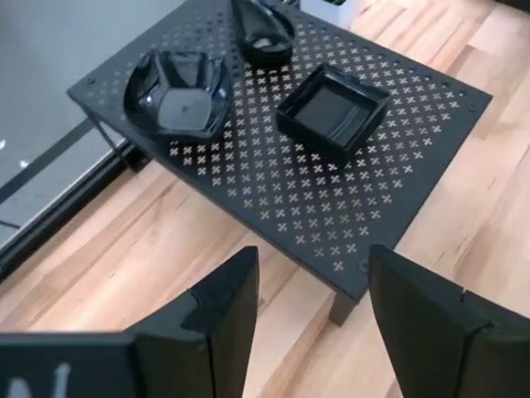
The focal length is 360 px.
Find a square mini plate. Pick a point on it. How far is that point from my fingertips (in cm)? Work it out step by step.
Where the fingertips would meet: at (316, 265), depth ≈ 11.0 cm
Square mini plate: at (330, 114), depth ≈ 27.0 cm
Forward = object depth - fingertip depth = 27.0 - 11.0 = 16.0 cm
Right of the fingertips ≈ 2.6 cm
Down from the fingertips ≈ -8.5 cm
Distance = √(forward² + right² + down²) = √(16.0² + 2.6² + (-8.5)²) = 18.3 cm
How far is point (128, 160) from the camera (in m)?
0.446
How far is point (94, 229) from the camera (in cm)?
41.4
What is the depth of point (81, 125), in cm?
157.8
